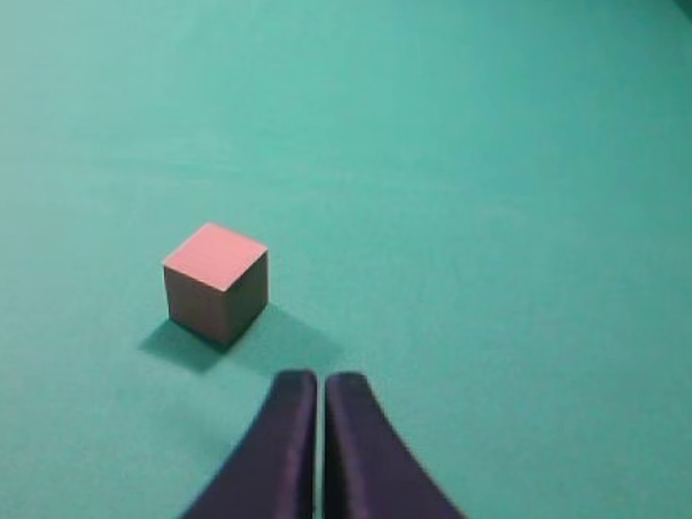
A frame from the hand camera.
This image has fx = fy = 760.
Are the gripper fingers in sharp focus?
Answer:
No, the gripper fingers look blurry.
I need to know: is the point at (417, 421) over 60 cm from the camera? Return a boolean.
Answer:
False
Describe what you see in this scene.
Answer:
A single reddish-pink cube rests on a plain green surface. Two dark gripper fingers reach in from the bottom edge, and the rest of the surface is mostly empty.
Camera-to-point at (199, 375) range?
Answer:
About 29.8 cm
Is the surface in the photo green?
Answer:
Yes, the surface is green.
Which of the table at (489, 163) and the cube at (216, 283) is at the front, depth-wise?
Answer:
The cube
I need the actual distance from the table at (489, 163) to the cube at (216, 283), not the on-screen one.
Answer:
About 18.1 cm
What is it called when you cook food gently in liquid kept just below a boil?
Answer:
Simmering
